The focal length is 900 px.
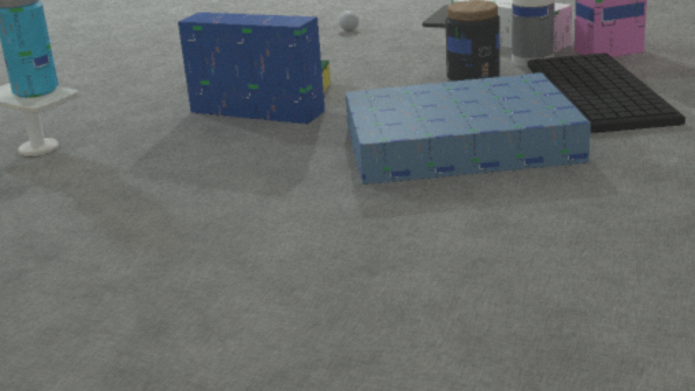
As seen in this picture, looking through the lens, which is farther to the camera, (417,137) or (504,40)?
(504,40)

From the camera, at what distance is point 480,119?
3.716ft

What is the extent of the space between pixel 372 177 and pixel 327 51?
60.1 centimetres

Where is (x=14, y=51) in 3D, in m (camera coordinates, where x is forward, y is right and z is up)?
(1.198, -0.456, 0.197)

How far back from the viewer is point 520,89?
1.224m

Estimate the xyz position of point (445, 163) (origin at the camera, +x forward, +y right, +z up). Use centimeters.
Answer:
(110.5, 11.9, 4.0)

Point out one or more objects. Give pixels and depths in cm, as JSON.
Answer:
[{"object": "box", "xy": [612, 0], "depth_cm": 145.4}, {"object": "jar", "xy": [25, 43], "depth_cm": 119.5}, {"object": "bottle", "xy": [532, 15], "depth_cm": 144.2}]

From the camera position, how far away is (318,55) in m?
1.311

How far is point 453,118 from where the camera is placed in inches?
45.02

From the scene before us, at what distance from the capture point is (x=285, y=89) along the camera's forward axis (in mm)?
1301

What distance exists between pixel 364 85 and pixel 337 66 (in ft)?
0.407

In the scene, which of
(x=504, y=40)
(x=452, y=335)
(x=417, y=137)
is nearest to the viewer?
(x=452, y=335)

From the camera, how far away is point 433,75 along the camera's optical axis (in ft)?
4.839

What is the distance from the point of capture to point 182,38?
4.395ft

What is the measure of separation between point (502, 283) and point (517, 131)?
0.275 metres

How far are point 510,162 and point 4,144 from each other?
74.7cm

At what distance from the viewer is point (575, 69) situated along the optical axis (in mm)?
1402
